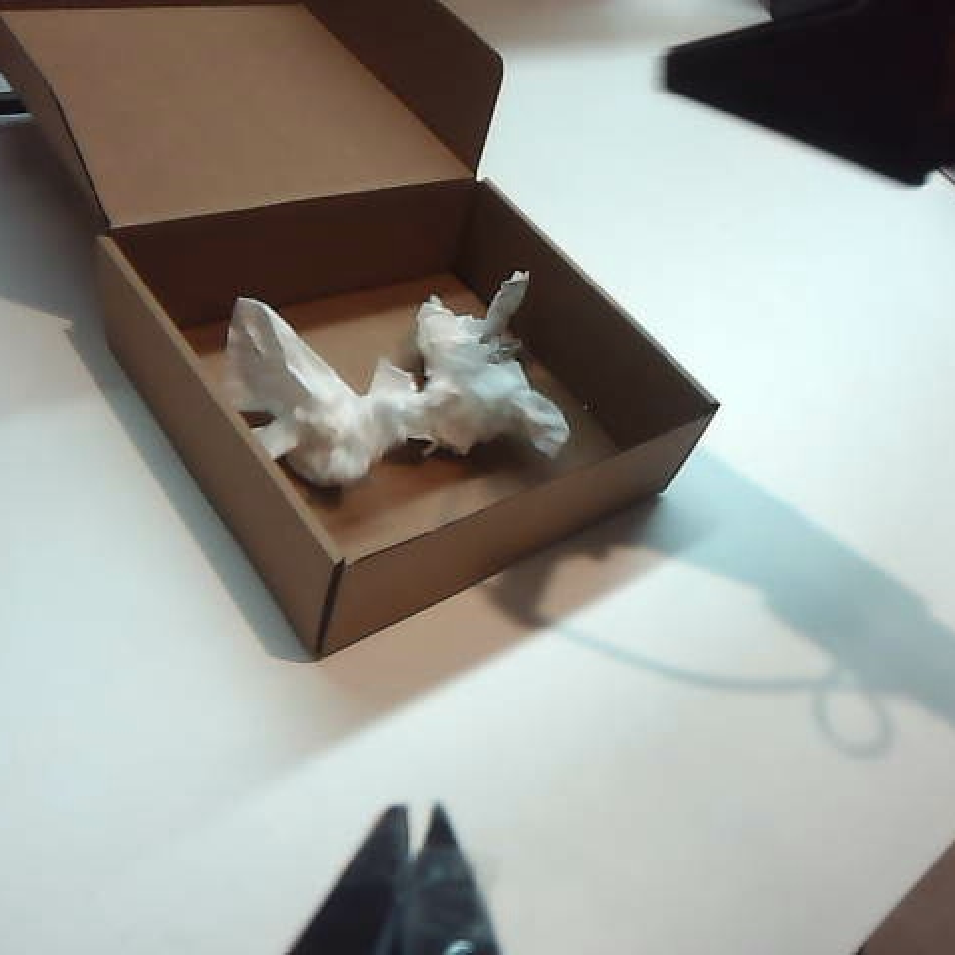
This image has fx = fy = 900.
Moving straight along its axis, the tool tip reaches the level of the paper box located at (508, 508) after 9.1 inches.
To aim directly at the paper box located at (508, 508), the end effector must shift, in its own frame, down.
